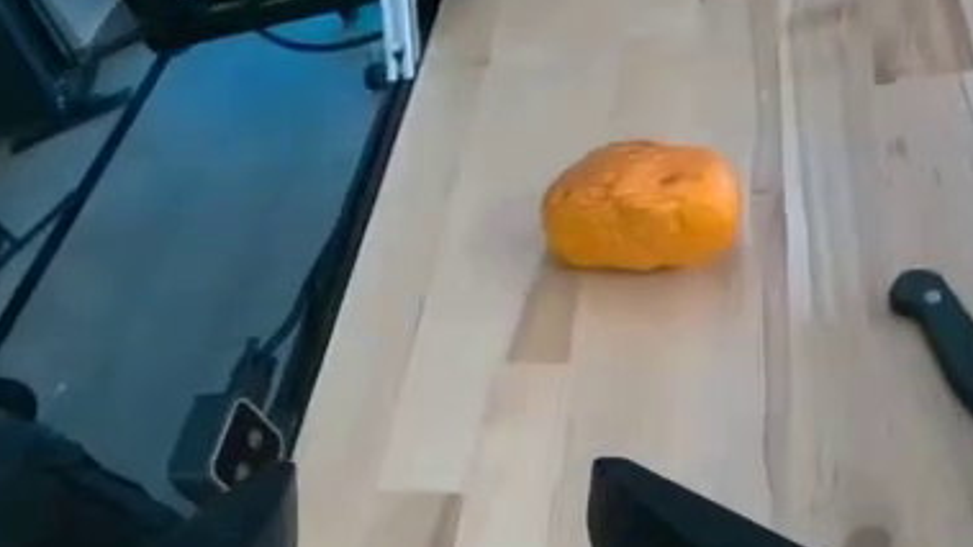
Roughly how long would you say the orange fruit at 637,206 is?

89 mm

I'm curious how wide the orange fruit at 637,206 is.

61 mm

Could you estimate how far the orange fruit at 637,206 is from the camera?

373 mm

